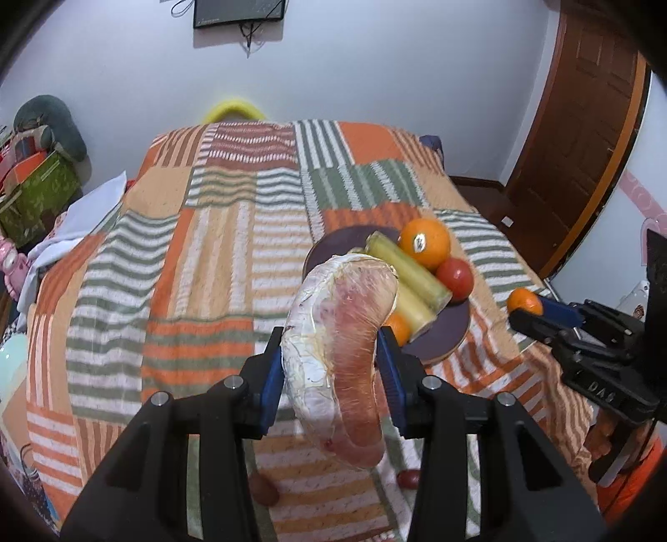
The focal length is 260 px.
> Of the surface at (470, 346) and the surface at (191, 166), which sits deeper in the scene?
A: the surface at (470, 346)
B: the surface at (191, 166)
B
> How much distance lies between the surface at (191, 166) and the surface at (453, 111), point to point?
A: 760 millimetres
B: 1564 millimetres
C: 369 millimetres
B
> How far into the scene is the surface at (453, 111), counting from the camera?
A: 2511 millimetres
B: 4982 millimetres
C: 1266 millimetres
C
